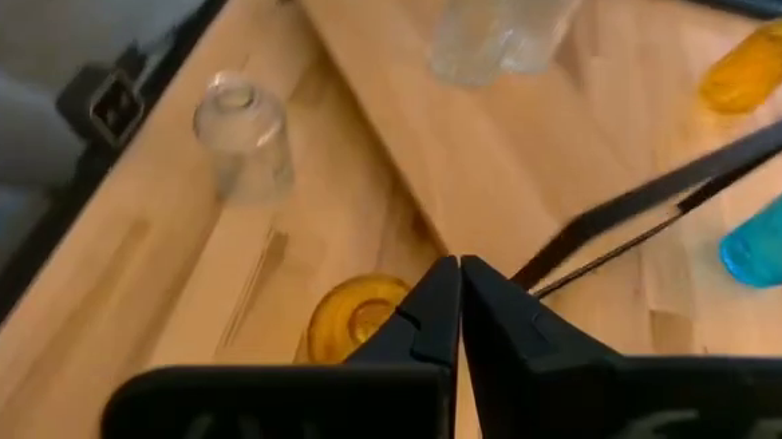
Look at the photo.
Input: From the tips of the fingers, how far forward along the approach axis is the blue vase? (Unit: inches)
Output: about 8.2 in
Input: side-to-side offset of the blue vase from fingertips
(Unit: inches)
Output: 10.8 in to the right
